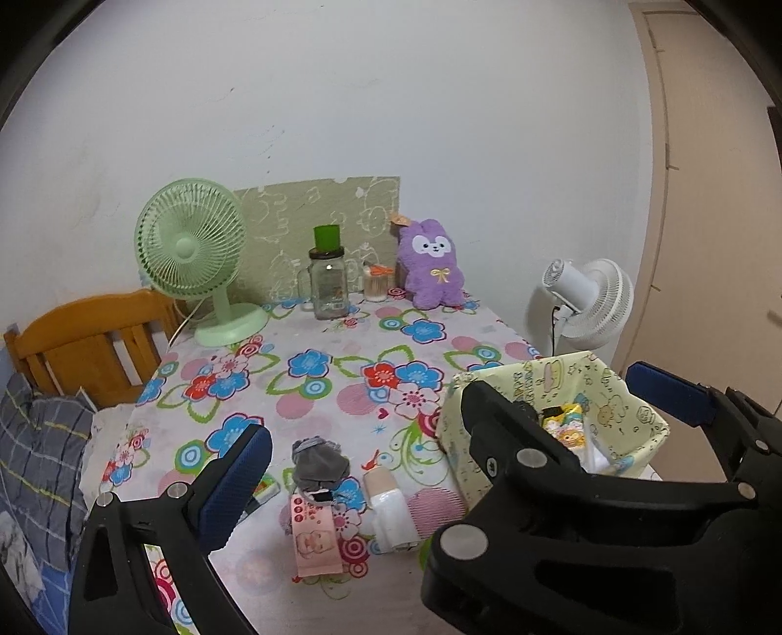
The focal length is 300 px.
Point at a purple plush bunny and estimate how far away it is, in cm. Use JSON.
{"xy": [430, 269], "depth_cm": 63.1}
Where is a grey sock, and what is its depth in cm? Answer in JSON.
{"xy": [318, 463], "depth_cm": 27.0}
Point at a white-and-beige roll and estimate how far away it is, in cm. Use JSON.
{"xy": [391, 513], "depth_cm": 24.3}
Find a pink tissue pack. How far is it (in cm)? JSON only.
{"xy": [315, 542], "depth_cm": 21.7}
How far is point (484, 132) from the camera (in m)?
0.612
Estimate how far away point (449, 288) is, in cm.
64.1
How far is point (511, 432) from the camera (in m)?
0.074
